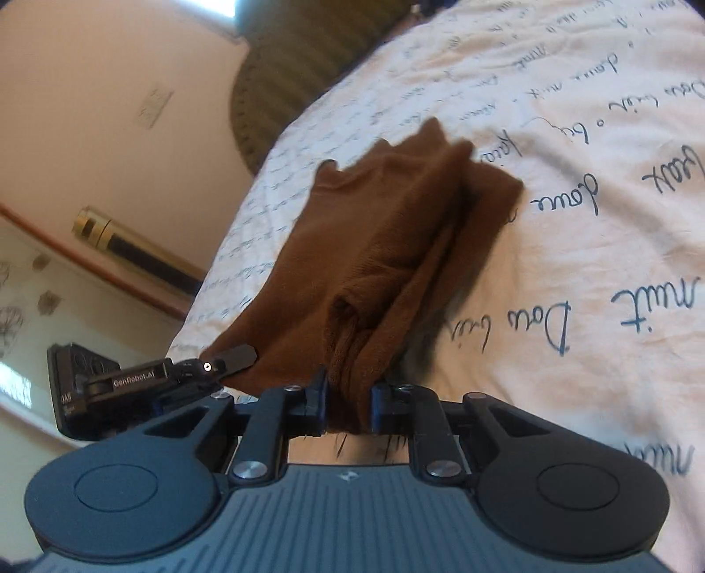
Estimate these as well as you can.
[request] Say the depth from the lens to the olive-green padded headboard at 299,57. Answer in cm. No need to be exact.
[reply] Close to 92 centimetres.
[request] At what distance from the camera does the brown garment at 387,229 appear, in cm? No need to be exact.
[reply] 15 centimetres, roughly.
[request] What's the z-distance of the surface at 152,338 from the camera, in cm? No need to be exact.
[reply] Looks like 119 centimetres.
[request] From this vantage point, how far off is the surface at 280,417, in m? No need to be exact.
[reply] Somewhere near 0.08 metres.
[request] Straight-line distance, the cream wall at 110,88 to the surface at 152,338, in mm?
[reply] Just about 1045 millimetres.
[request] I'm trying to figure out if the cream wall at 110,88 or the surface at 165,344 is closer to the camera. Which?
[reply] Should be the cream wall at 110,88.
